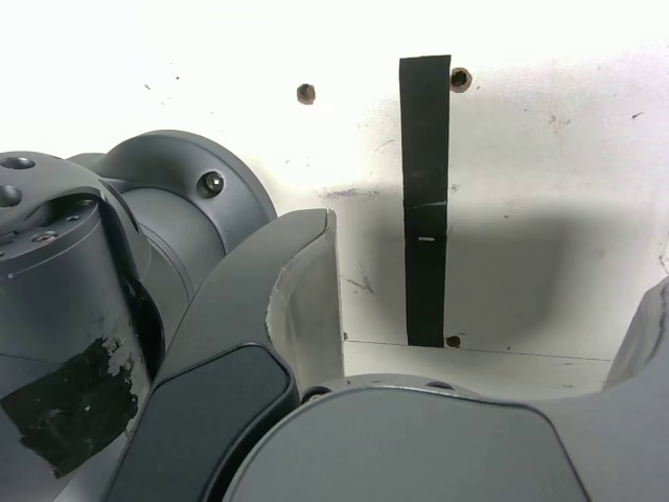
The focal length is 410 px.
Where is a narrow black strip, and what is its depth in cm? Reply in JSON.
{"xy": [423, 75], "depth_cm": 16.4}
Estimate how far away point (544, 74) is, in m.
0.155
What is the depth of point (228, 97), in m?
0.186
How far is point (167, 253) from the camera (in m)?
0.163
